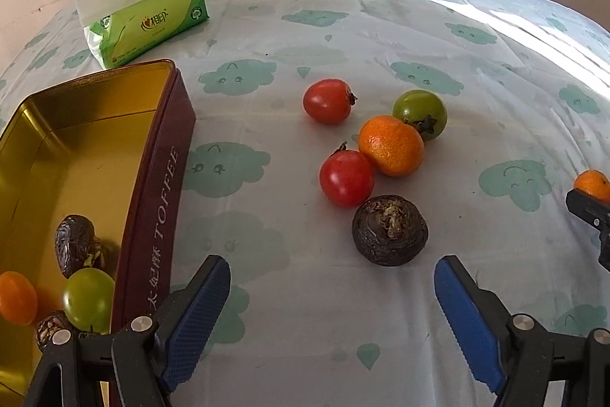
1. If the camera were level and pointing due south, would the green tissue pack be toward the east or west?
East.
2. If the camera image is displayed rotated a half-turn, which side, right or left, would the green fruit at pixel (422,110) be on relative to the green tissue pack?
Left.
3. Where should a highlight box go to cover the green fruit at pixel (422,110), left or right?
Right.
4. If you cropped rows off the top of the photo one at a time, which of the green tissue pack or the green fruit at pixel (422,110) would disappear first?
The green tissue pack.
